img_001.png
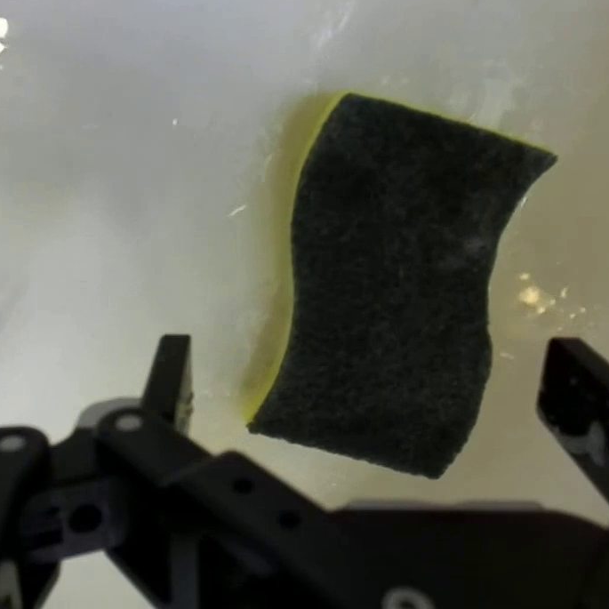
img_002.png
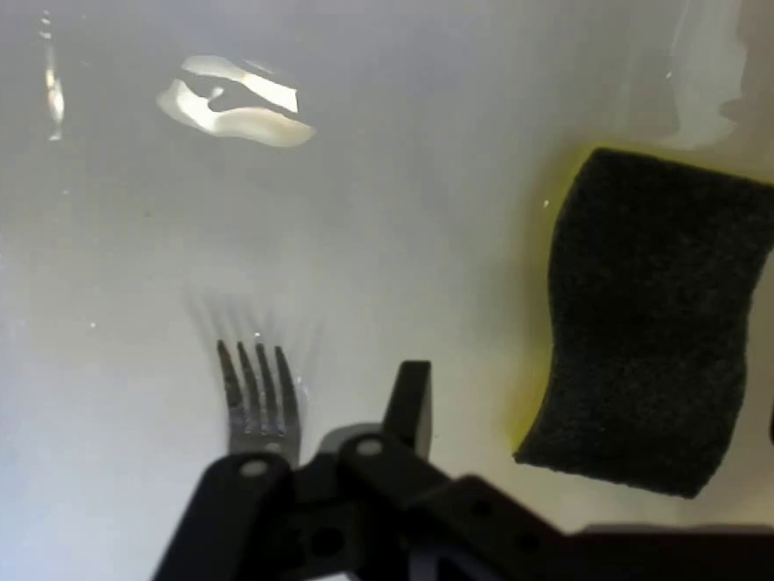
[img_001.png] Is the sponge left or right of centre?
Right.

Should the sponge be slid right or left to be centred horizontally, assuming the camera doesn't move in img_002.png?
Left.

